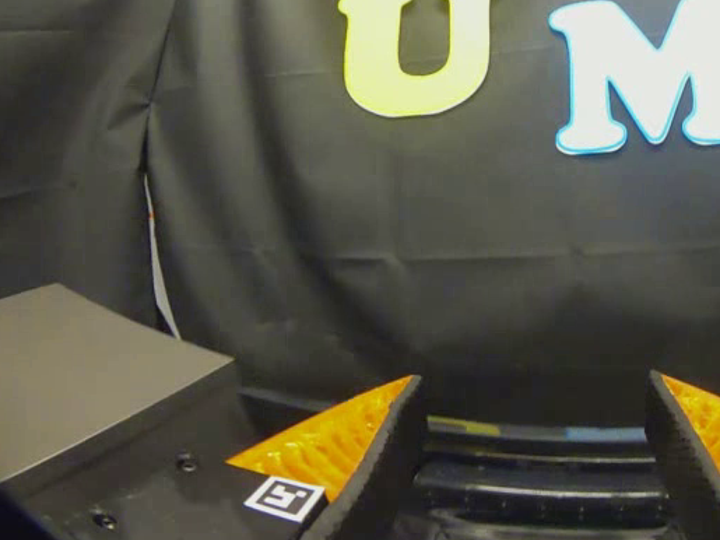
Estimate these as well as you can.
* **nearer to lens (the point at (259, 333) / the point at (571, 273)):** The point at (571, 273).
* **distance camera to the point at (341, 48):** 0.798 m.
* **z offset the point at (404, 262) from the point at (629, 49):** 0.274 m.
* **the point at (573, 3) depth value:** 0.573 m.
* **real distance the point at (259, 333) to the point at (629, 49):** 0.943 m.
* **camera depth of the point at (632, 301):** 0.620 m.
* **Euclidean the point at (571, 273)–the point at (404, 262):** 0.290 m.
